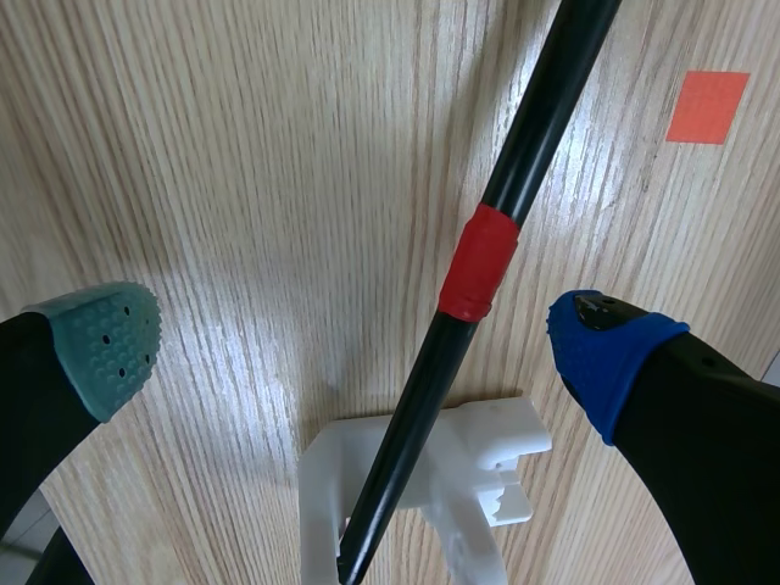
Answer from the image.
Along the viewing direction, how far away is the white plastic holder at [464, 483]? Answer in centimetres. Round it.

15 cm

